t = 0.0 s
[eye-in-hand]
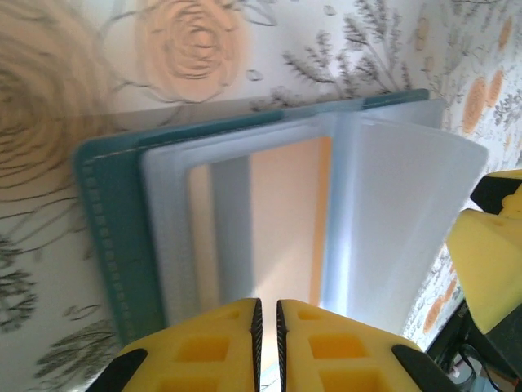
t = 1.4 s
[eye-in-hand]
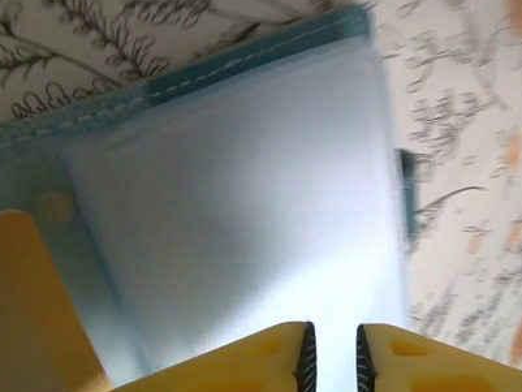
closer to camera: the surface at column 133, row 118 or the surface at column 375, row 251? surface at column 133, row 118
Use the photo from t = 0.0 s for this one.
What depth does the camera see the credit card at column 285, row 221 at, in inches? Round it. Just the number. 4
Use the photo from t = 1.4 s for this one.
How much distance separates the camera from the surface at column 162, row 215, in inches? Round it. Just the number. 4
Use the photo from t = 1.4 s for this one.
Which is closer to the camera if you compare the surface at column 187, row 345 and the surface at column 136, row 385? surface at column 136, row 385
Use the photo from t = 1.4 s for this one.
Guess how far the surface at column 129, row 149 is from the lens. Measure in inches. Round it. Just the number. 3
